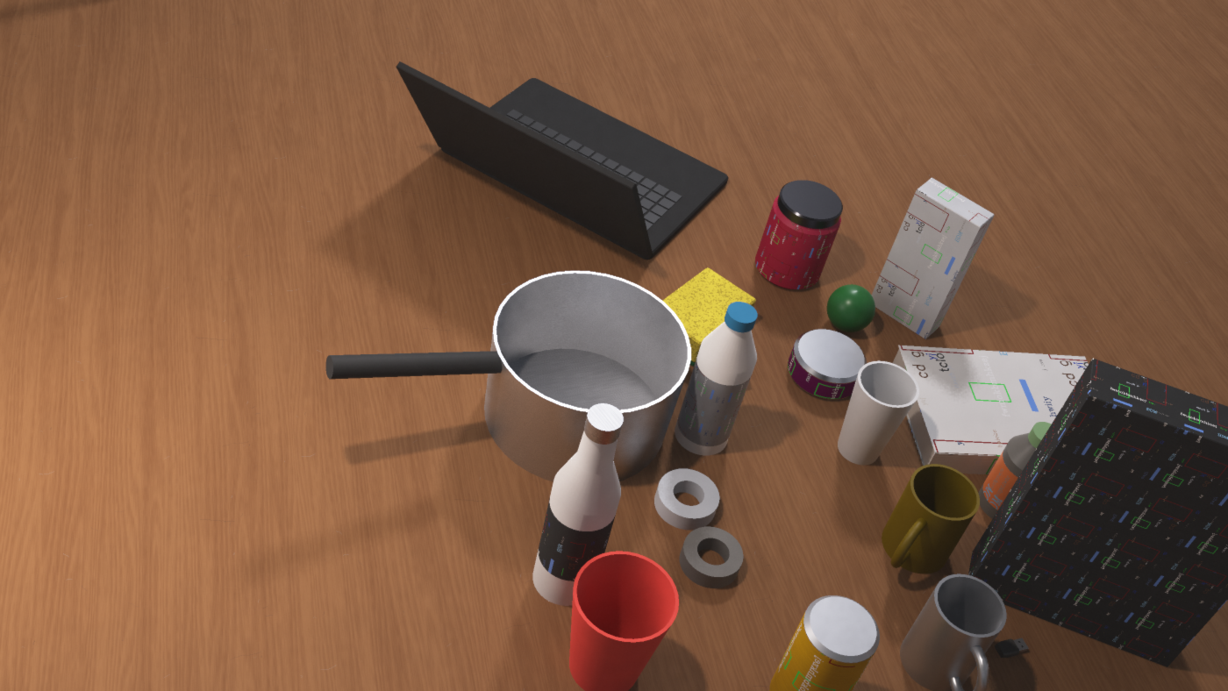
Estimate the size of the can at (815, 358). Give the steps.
Real size: about 7.7 cm
Endpoints: (793, 348), (856, 378)
Apparent size = sqrt((856 - 793)^2 + (378 - 348)^2) = 70 px
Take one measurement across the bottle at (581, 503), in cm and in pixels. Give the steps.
Real size: about 5.8 cm
Endpoints: (550, 496), (615, 512)
Apparent size = sqrt((615 - 550)^2 + (512 - 496)^2) = 67 px
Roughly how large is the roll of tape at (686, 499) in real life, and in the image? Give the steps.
Real size: about 6.1 cm
Endpoints: (657, 489), (716, 509)
Apparent size = sqrt((716 - 657)^2 + (509 - 489)^2) = 62 px
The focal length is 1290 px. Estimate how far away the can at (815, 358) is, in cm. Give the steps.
Depth = focal length * real size / apparent size = 1290 * 7.7 / 70 = 141.9 cm
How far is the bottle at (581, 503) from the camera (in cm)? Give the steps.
Depth = focal length * real size / apparent size = 1290 * 5.8 / 67 = 111.7 cm
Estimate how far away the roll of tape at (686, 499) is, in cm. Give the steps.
Depth = focal length * real size / apparent size = 1290 * 6.1 / 62 = 126.9 cm
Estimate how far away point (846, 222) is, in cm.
169.3
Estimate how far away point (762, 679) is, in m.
1.180
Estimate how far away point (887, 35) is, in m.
2.063
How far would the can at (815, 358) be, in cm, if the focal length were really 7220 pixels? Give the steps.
Depth = focal length * real size / apparent size = 7220 * 7.7 / 70 = 794.2 cm
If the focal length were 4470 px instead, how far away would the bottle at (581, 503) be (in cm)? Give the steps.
Depth = focal length * real size / apparent size = 4470 * 5.8 / 67 = 387.0 cm
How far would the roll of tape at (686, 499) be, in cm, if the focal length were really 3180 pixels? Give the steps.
Depth = focal length * real size / apparent size = 3180 * 6.1 / 62 = 312.9 cm
